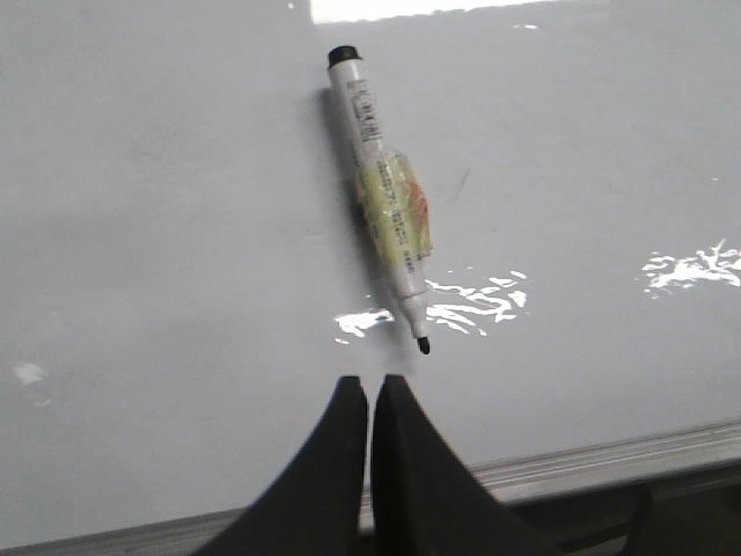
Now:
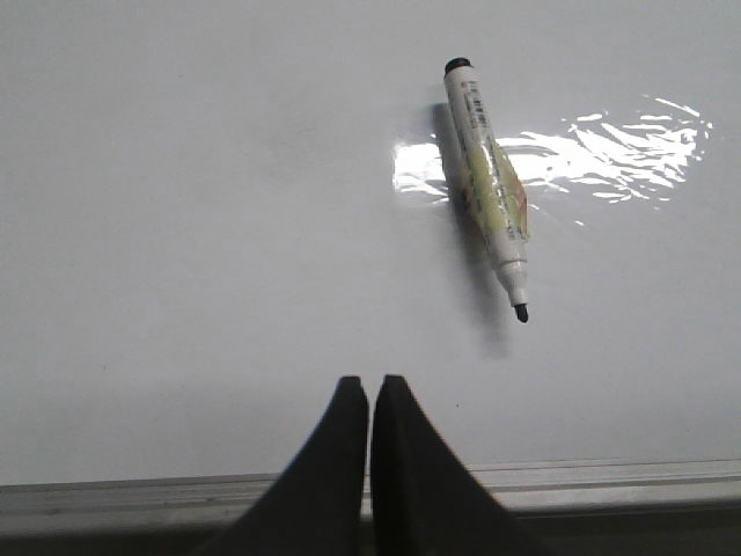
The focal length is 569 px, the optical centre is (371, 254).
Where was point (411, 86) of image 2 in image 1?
[291, 65]
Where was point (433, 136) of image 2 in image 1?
[321, 130]
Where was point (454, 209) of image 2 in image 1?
[351, 218]
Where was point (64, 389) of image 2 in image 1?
out of view
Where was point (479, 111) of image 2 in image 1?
[370, 119]
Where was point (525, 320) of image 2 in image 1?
[427, 352]
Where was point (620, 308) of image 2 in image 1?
[521, 311]
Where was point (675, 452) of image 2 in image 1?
[566, 444]
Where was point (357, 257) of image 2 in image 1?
[248, 287]
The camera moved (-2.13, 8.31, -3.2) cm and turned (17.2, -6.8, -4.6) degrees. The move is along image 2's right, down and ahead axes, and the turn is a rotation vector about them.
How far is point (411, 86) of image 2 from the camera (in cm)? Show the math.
Same point in image 1: (291, 65)
Lens distortion: small
Without the rotation = (291, 65) rotated by (-17.2, 6.8, 4.6) degrees = (370, 240)
Shift in y = 240 − 86 = 154 px
Pixels from centre = 240 − 254 = -14 px
Depth = (focal length × move down − pixels from centre × move ahead) ÷ shift = (569 × 8.31 − (-14) × (-3.2)) ÷ 154 = (4728.39 − 44.8) ÷ 154 = 4683.59 ÷ 154 = 30.4 cm
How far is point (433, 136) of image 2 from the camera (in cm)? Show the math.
Same point in image 1: (321, 130)
Lens distortion: small
Without the rotation = (321, 130) rotated by (-17.2, 6.8, 4.6) degrees = (392, 302)
Shift in y = 302 − 136 = 166 px
Pixels from centre = 302 − 254 = 48 px
Depth = (focal length × move down − pixels from centre × move ahead) ÷ shift = (569 × 8.31 − 48 × (-3.2)) ÷ 166 = (4728.39 − (-153.6)) ÷ 166 = 4881.99 ÷ 166 = 29.4 cm
